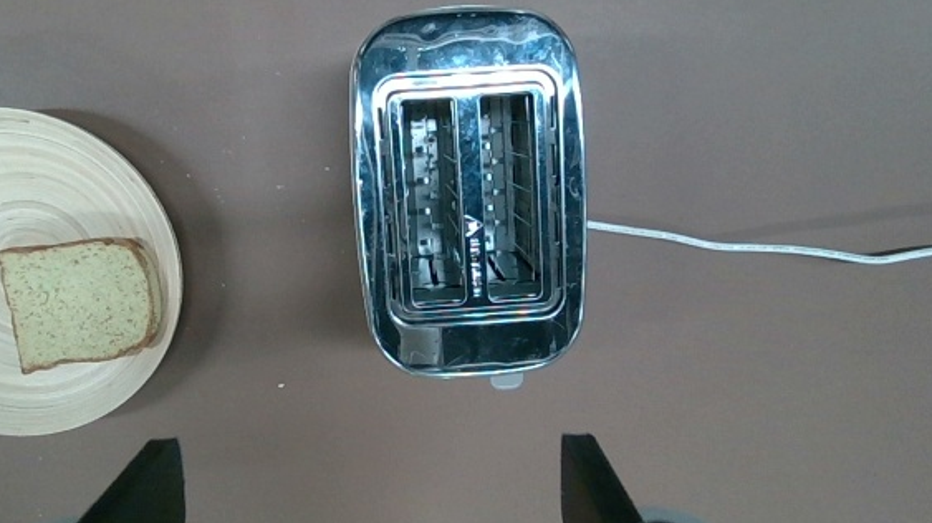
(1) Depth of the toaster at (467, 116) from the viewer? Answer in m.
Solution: 0.42 m
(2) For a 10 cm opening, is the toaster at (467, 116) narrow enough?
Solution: no
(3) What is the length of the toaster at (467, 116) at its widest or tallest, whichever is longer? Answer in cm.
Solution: 25 cm
